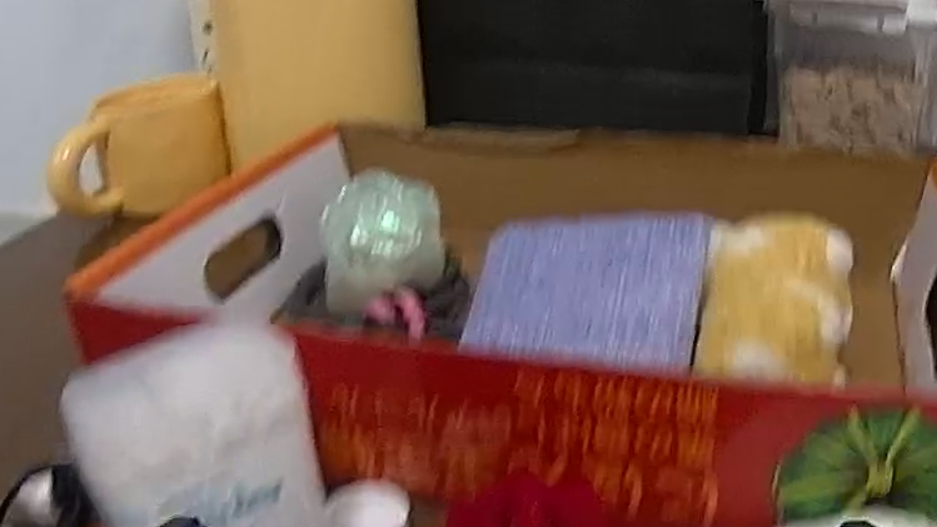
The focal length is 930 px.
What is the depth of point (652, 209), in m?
0.478
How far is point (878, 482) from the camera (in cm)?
25.2
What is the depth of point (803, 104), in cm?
59.5
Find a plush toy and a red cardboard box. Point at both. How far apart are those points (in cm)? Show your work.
Plush toy: pixel (773, 299), depth ≈ 33.3 cm
Red cardboard box: pixel (691, 457), depth ≈ 26.7 cm
Gap in the image plane ≈ 6.3 cm
Depth gap = 33.3 - 26.7 = 6.6 cm
Distance = sqrt(gap in the image plane^2 + depth gap^2) = sqrt(6.3^2 + 6.6^2) = 9.1 cm
